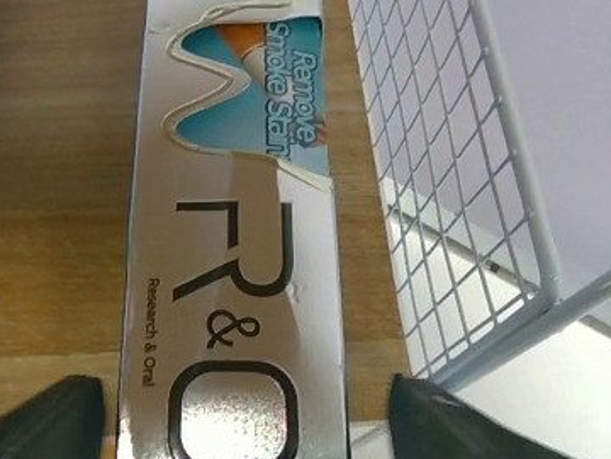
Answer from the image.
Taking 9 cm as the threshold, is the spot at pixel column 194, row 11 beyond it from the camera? Yes.
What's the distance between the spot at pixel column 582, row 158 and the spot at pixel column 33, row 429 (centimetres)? 39.3
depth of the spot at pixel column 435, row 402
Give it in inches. 4.8
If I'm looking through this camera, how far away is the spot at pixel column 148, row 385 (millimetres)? 125
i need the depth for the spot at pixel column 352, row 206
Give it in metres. 0.202
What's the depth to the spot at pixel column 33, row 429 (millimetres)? 102
